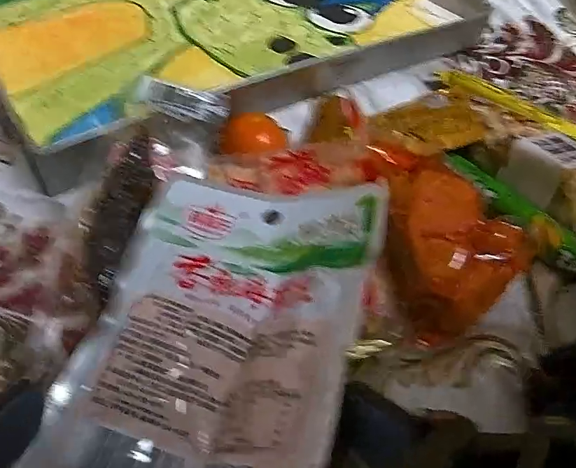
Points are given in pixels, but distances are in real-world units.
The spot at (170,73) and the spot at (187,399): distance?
0.214 meters.

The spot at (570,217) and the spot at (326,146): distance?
0.118 meters.

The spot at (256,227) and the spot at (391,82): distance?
0.189 meters.

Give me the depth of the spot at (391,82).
0.335 meters.

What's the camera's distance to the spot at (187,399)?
0.158 meters.

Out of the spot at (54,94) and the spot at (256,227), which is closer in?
The spot at (256,227).

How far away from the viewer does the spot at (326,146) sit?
0.241 meters.

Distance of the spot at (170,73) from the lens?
0.303 meters.

